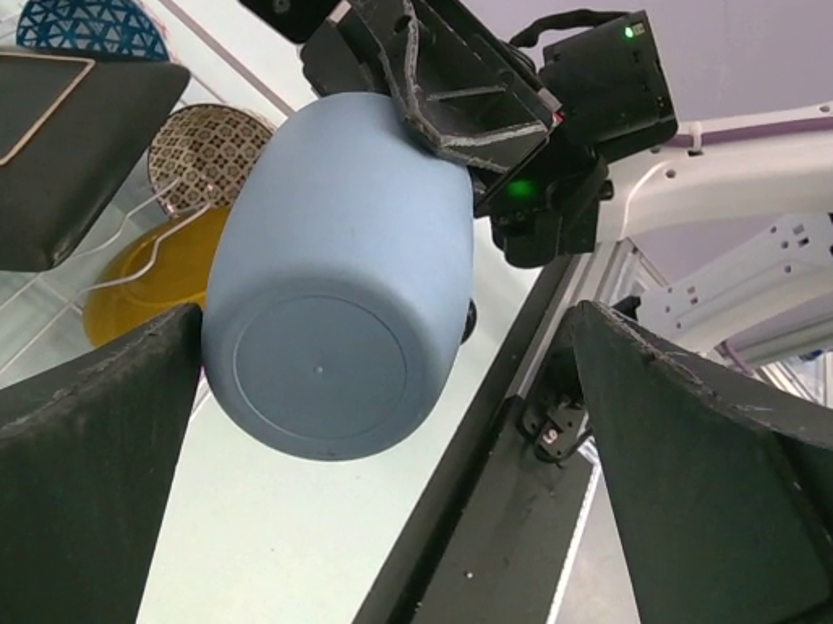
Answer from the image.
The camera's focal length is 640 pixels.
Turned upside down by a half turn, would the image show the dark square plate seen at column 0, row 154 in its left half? no
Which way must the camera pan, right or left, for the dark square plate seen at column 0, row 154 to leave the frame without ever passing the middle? right
